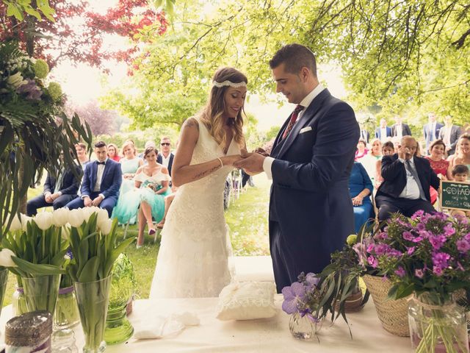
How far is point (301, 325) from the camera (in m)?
1.162
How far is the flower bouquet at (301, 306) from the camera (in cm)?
115.8
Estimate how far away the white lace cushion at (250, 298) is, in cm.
124.1
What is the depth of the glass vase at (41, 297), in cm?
103.7
